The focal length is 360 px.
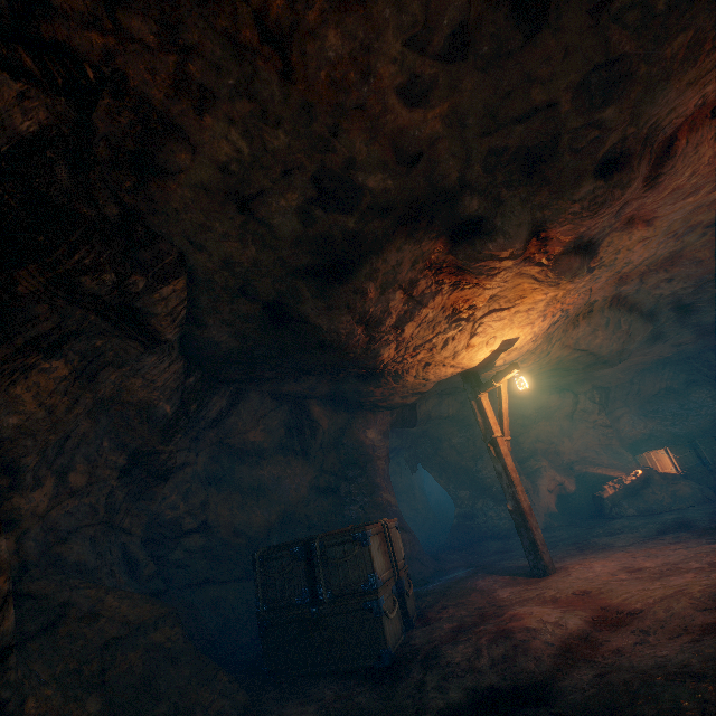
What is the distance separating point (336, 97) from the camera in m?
3.21

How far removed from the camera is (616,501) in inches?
508

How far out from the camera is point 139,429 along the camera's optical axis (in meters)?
6.13

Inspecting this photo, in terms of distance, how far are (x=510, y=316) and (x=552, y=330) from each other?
2605 mm

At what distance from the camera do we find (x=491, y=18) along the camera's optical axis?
295 centimetres

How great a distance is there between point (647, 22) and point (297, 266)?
409 centimetres

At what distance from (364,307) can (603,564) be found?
6.80 meters

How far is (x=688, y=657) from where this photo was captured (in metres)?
3.30

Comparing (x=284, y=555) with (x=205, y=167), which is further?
(x=284, y=555)

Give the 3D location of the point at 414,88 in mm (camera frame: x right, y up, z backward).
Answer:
(521, 2482, -3303)

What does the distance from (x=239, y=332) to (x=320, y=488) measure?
21.5 feet

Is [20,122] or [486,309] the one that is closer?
[20,122]

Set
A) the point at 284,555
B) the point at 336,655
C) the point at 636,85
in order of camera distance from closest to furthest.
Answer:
the point at 636,85 → the point at 336,655 → the point at 284,555

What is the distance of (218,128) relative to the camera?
3.18m

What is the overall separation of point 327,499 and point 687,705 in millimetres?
9128

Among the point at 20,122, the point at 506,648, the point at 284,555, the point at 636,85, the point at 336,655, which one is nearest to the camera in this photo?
the point at 20,122

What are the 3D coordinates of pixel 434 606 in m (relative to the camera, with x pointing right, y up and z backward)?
(1.50, -4.89, -7.03)

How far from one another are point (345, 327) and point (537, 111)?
12.0 feet

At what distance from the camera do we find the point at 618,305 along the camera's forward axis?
9391 mm

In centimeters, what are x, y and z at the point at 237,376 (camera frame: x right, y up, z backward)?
(-256, -39, -763)

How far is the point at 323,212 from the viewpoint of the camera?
14.0ft

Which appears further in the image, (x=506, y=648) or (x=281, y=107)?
(x=506, y=648)

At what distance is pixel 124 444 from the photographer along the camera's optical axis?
6.09 metres
